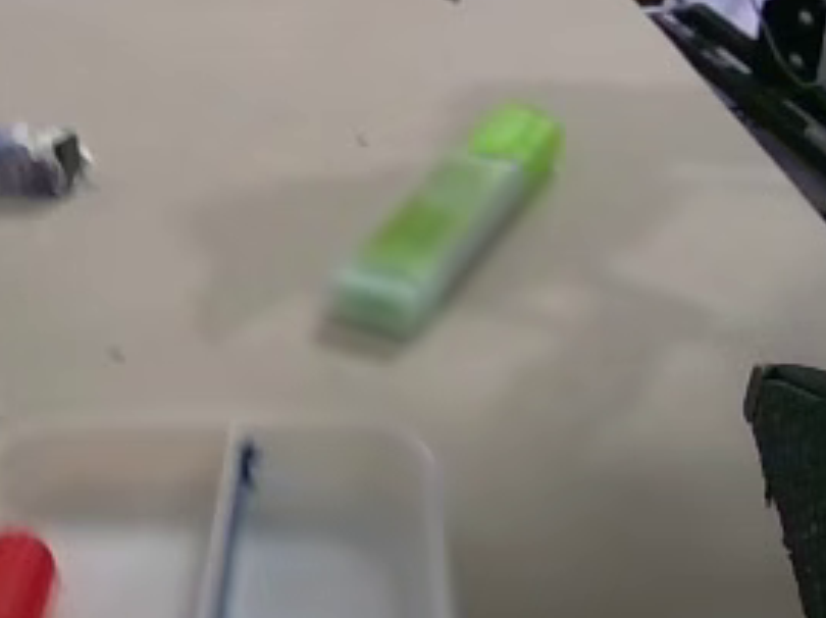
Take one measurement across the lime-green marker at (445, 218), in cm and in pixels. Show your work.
Actual size ≈ 2.3 cm
Edges: (416, 194), (481, 249)
Apparent size = sqrt((481 - 416)^2 + (249 - 194)^2) = 85 px
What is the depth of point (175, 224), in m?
0.341
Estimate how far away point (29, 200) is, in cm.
35.6
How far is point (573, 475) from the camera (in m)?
0.243
